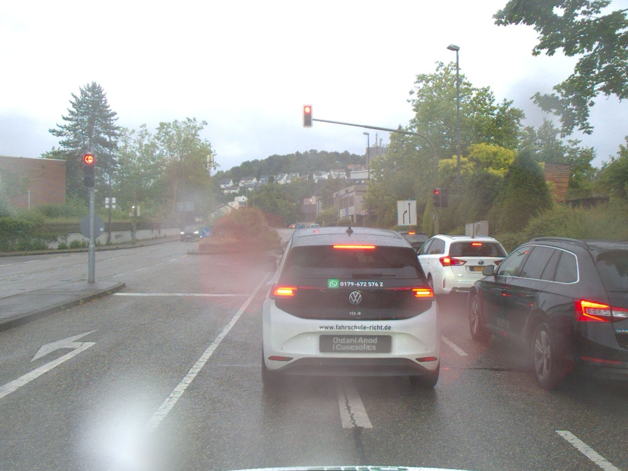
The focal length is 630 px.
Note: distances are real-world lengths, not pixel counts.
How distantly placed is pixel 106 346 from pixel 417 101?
53.5 meters

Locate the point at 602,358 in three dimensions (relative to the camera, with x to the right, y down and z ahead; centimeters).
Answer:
(254, 103, 554)

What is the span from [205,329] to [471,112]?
49226mm

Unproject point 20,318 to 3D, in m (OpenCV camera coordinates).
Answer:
(-4.61, 1.25, 10.02)

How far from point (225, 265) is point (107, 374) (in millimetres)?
19363

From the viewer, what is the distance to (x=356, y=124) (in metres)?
29.5

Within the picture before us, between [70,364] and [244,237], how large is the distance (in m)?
31.2

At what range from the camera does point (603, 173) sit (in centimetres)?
2487

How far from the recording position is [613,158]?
2369 centimetres

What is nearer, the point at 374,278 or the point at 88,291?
the point at 374,278

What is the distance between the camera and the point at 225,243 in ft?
119

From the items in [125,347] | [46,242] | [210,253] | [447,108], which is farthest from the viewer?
[447,108]

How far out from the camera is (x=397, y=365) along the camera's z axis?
19.0 ft

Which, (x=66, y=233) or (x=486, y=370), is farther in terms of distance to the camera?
(x=66, y=233)

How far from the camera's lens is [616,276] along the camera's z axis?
558 cm

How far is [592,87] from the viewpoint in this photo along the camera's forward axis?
14.9 m

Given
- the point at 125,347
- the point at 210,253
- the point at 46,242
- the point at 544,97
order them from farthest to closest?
the point at 46,242 → the point at 210,253 → the point at 544,97 → the point at 125,347

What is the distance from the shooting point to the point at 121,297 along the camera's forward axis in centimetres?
1421

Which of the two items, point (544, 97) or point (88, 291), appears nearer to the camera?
point (88, 291)

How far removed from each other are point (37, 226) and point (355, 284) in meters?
41.8

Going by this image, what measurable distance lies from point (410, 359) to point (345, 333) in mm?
640

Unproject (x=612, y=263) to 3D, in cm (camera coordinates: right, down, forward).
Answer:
(263, 24, 553)

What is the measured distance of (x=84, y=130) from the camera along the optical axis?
262 feet
